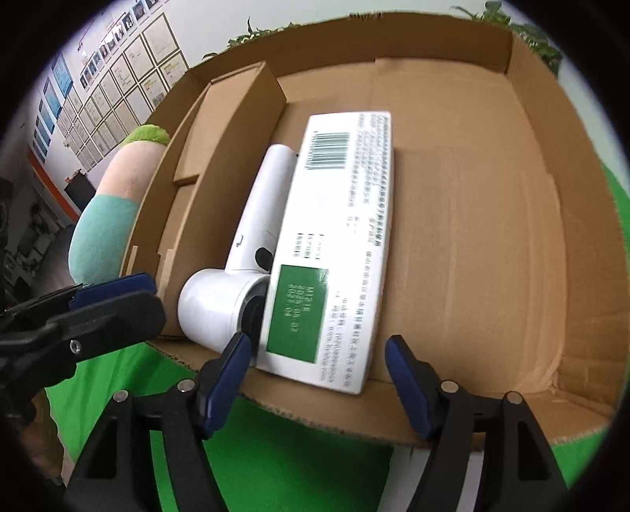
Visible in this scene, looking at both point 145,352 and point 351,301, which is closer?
point 351,301

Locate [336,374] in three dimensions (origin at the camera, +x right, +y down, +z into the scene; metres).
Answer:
(0.010, 0.052, 0.116)

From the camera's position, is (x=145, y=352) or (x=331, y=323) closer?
(x=331, y=323)

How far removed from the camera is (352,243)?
133 millimetres

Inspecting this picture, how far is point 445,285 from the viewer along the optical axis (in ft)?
0.473

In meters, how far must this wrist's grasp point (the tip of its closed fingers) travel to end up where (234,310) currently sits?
0.050

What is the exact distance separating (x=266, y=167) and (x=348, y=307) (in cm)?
12.4

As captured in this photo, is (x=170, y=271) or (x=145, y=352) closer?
(x=170, y=271)

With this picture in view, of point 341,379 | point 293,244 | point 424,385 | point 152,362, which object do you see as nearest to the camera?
point 424,385

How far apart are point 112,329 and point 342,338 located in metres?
0.116

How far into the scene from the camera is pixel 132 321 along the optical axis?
8.9cm

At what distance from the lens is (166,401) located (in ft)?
0.207

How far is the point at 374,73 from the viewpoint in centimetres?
20.4

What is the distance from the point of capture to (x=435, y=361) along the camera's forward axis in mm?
127

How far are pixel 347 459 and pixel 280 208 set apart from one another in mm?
176

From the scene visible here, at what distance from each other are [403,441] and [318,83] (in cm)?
33.3

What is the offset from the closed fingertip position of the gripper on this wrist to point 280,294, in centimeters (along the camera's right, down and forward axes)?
(-2.1, -2.4, 0.8)

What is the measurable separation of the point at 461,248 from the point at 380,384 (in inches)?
4.14

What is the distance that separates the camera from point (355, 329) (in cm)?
12.1

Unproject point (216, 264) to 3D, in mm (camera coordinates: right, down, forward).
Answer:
(-78, -7, 179)

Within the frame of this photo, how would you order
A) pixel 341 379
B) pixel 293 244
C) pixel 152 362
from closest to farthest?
1. pixel 341 379
2. pixel 293 244
3. pixel 152 362

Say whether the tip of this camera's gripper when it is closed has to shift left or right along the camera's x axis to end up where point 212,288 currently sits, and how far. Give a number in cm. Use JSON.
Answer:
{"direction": "left", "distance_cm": 6.6}

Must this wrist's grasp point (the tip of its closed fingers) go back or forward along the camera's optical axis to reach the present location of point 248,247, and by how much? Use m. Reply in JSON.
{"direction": "forward", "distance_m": 0.025}

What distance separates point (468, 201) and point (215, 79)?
11.99 inches

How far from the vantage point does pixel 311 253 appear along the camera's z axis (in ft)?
0.451

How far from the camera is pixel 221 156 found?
0.170 metres

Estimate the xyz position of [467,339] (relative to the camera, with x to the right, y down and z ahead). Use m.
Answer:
(0.096, 0.042, 0.128)
